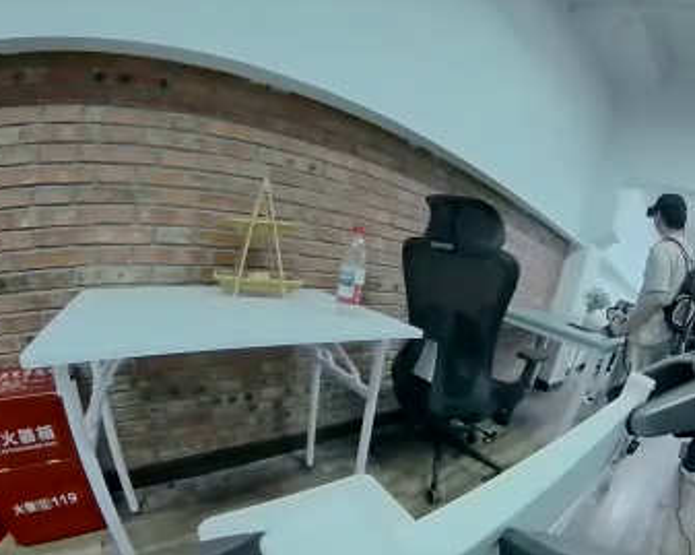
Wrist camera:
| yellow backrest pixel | Yellow backrest not visible. |
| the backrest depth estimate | 1.05 meters. |
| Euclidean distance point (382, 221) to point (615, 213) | 2.29 meters. |
